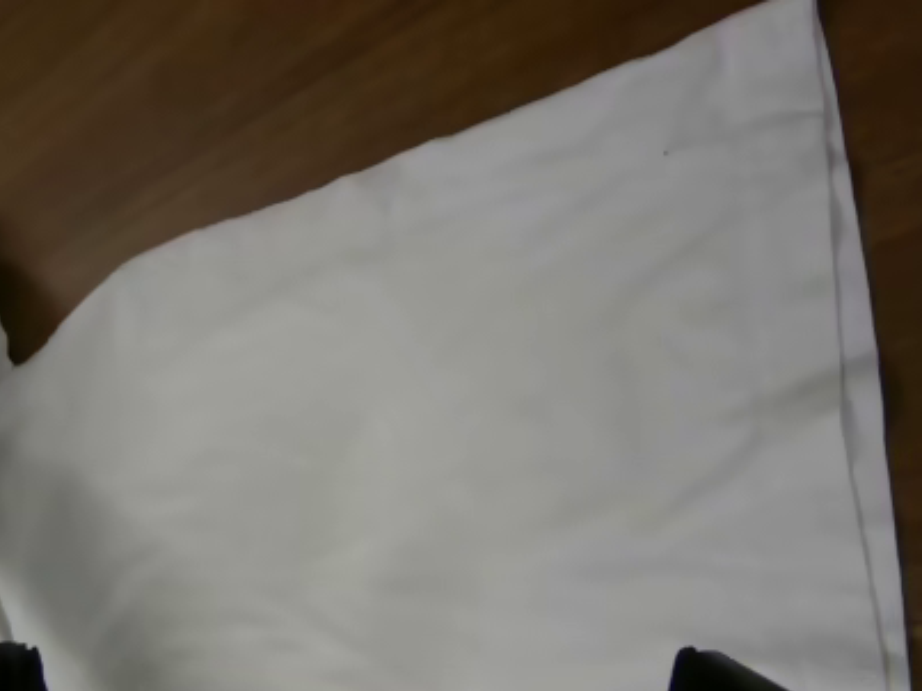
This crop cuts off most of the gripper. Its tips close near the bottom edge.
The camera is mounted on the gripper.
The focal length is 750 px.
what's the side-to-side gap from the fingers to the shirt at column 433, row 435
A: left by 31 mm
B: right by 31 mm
B
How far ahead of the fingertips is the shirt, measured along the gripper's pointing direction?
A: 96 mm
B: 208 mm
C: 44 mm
B
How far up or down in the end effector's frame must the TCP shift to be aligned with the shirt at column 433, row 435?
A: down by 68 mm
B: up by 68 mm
A
